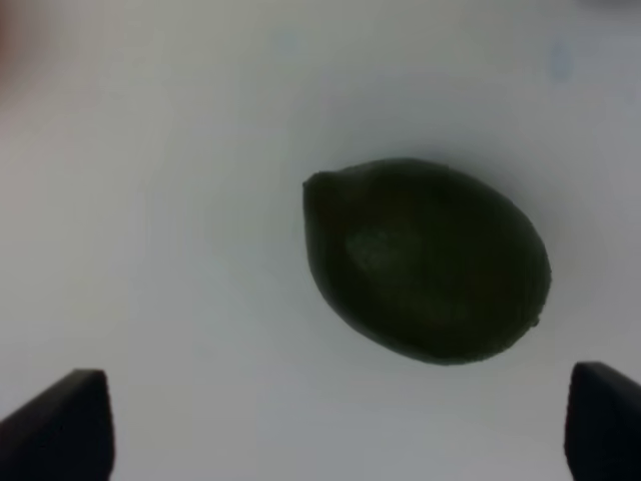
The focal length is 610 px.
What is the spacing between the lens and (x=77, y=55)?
0.213 metres

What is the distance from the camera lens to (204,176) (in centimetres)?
22.1

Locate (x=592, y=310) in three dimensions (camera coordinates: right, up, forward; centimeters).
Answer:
(10.2, -2.6, 23.3)

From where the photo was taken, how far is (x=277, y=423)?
243mm

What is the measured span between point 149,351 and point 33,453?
0.146m

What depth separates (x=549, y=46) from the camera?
212 mm

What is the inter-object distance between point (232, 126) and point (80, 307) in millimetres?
89

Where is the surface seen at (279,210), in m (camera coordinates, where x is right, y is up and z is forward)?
(-0.016, 0.011, 0.224)

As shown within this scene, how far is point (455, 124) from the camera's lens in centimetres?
21.7

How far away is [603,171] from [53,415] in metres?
0.197

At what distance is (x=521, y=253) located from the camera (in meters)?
0.183

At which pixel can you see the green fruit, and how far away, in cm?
[426, 261], 17.6 cm

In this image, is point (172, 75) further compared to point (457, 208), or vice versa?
point (172, 75)

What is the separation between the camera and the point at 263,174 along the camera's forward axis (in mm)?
221

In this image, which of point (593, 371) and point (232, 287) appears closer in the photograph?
point (593, 371)

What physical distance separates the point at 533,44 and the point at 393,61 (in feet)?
0.158

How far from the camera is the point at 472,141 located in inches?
8.61

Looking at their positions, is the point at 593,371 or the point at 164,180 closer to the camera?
the point at 593,371
